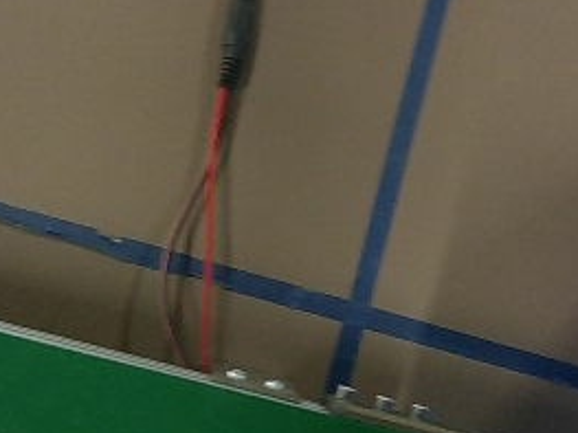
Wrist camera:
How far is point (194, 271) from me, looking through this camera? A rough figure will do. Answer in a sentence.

From where the picture was taken, point (194, 271) is about 44 cm away.

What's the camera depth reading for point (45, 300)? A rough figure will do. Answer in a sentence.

The range from the camera to point (45, 300) is 43 cm.

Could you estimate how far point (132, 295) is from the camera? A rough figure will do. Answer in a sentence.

Seen from the camera, point (132, 295) lies at a depth of 43 cm.

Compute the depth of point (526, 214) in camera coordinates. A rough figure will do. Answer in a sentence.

The camera is separated from point (526, 214) by 45 cm.

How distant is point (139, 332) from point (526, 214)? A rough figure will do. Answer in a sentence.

As the crow flies, point (526, 214) to point (139, 332) is 18 cm.

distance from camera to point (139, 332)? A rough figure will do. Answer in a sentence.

Relative to the camera, point (139, 332) sits at a depth of 43 cm.

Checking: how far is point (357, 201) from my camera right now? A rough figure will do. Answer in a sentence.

Relative to the camera, point (357, 201) sits at a depth of 45 cm.

